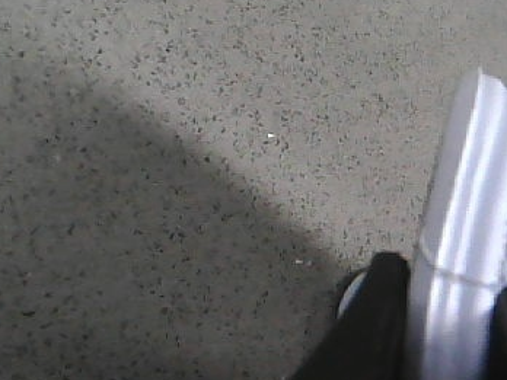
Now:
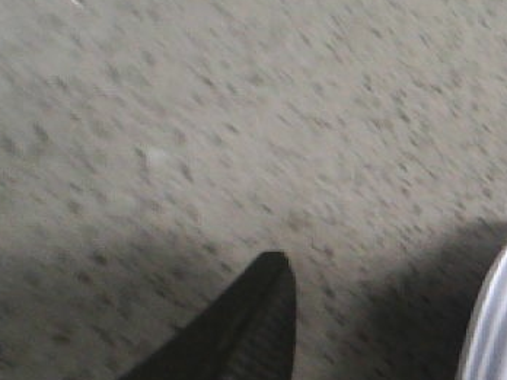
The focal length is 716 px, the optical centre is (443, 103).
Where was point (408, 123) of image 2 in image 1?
out of view
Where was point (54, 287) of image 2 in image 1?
out of view
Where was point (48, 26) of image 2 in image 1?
out of view
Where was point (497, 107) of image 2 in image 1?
[183, 5]
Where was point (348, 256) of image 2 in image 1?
[38, 64]
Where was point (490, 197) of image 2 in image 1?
[165, 62]
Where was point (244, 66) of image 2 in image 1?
out of view
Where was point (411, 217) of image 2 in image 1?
[95, 55]
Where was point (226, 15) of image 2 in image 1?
out of view
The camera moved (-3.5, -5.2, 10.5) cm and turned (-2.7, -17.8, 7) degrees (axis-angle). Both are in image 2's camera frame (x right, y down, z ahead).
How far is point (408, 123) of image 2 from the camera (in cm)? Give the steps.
In image 1: out of view, so can't triangulate
Depth ≈ 20.5 cm
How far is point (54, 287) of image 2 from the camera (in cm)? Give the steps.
In image 1: out of view, so can't triangulate
Depth ≈ 13.3 cm
